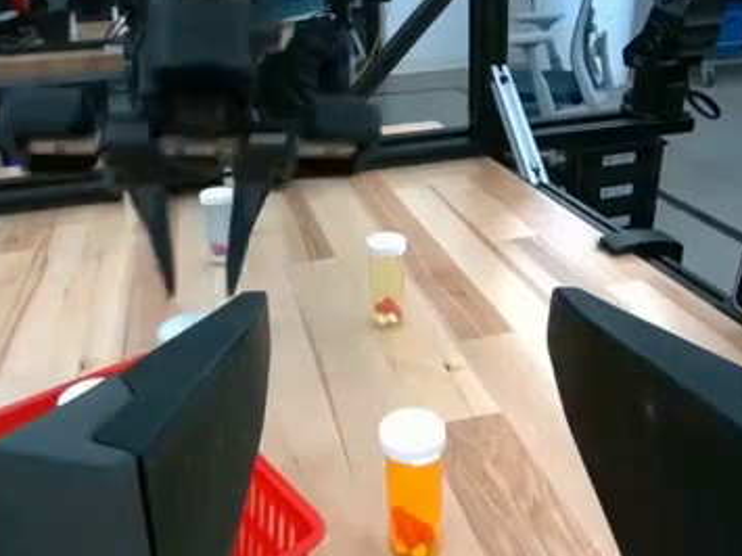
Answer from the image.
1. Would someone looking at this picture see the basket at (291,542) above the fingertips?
no
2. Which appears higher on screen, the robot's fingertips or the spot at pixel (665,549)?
the robot's fingertips
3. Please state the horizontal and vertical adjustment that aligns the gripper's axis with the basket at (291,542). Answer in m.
left: 0.033 / down: 0.139
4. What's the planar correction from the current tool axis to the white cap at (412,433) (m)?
right: 0.013 / down: 0.124
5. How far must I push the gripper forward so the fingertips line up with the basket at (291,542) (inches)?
3.4
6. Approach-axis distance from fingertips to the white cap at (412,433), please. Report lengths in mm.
128
